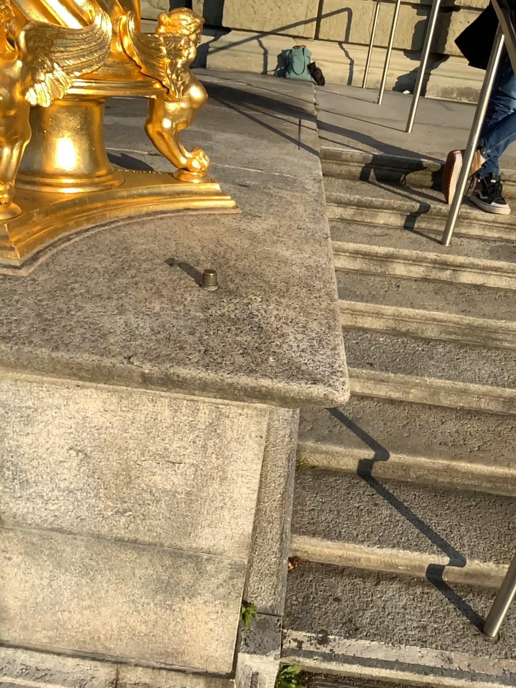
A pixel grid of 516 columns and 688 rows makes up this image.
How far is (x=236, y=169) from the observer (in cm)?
211

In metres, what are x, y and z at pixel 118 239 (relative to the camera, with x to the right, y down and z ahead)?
(-0.32, -0.22, 1.33)

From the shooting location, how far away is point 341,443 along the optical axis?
2.05 meters

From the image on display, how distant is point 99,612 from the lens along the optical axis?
138 cm

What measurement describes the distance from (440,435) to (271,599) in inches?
34.1

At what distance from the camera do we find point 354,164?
3.01 meters

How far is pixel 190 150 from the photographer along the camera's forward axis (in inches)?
67.6

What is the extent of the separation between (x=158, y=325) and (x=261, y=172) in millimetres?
1289

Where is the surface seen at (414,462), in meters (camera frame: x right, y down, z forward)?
(0.55, 0.44, 2.00)

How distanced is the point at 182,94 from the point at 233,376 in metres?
0.93

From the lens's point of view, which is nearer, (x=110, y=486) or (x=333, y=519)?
(x=110, y=486)

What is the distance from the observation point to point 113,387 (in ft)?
3.44

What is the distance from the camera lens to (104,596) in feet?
4.44

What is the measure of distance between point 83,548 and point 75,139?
3.12 ft

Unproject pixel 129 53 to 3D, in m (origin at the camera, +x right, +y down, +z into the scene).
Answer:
(-0.28, -0.63, 1.27)

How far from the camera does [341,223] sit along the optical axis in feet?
9.23

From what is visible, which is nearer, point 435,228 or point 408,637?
point 408,637

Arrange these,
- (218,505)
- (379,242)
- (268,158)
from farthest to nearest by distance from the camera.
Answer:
(379,242) > (268,158) > (218,505)

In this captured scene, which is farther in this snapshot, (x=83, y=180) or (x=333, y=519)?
(x=333, y=519)

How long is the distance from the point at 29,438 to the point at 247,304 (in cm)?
51

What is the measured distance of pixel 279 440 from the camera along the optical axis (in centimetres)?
127

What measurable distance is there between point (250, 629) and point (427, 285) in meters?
1.64

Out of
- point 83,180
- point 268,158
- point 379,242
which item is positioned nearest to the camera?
point 83,180
